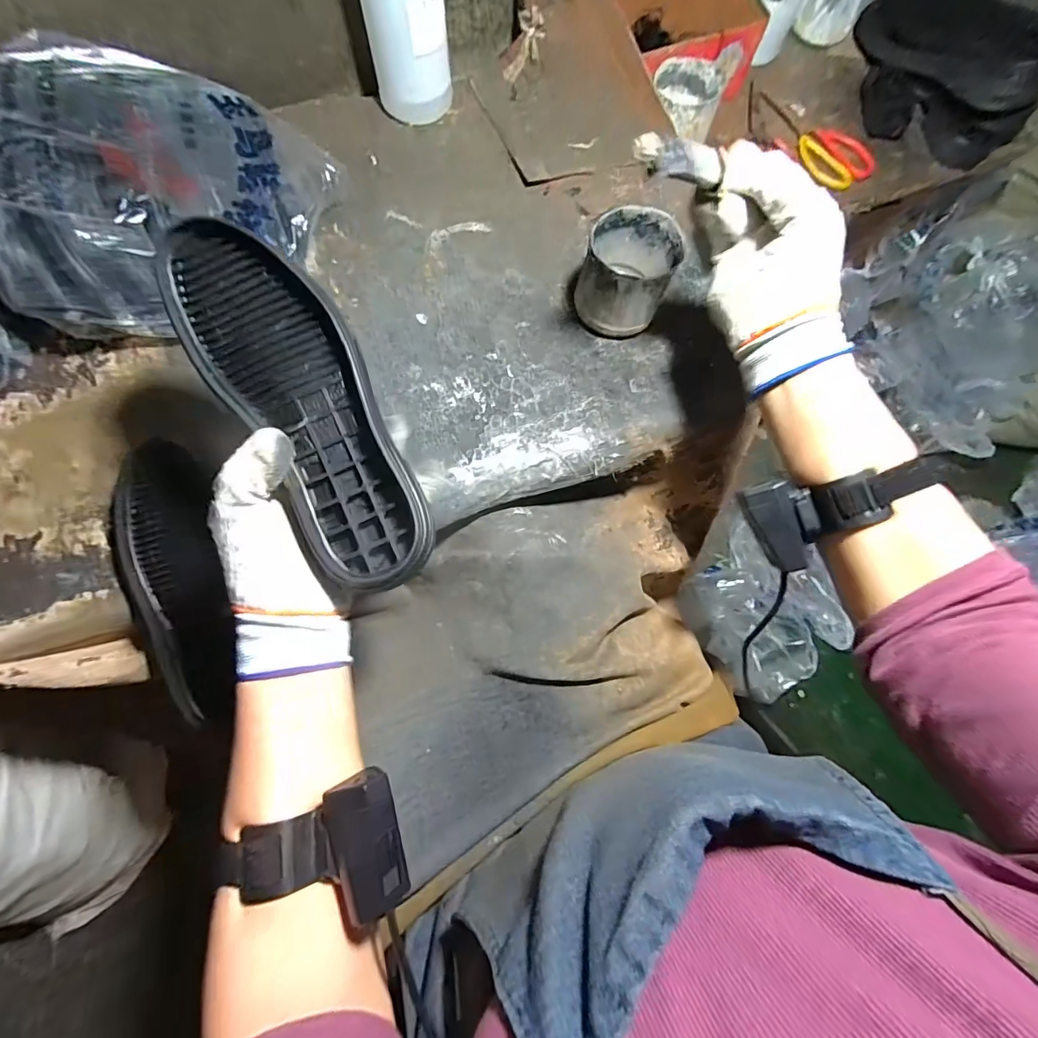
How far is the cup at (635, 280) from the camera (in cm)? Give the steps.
Edges: (657, 208), (594, 334)
Actual span across the line of sight ≈ 14.6 cm
Apparent span = √((657 - 594)² + (334 - 208)²) = 141 px
Focal length ≈ 470 px
Distance from the camera = focal length · actual span / apparent span = 470 · 14.6 / 141 = 48.7 cm
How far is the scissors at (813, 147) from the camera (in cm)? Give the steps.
Edges: (757, 95), (874, 156)
Actual span across the line of sight ≈ 18.6 cm
Apparent span = √((874 - 757)² + (156 - 95)²) = 132 px
Distance from the camera = focal length · actual span / apparent span = 470 · 18.6 / 132 = 66.2 cm
